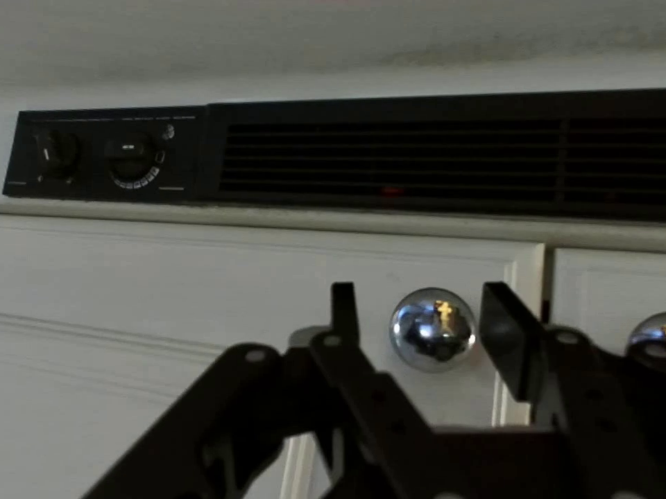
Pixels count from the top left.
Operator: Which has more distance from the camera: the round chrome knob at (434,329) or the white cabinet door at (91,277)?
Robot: The white cabinet door.
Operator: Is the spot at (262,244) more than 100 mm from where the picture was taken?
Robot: Yes.
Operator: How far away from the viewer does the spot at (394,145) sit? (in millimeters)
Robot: 221 mm.
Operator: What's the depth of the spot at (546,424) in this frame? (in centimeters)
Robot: 11 cm.
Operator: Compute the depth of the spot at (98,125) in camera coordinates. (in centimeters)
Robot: 28 cm.
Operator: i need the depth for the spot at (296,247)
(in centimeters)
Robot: 24 cm.
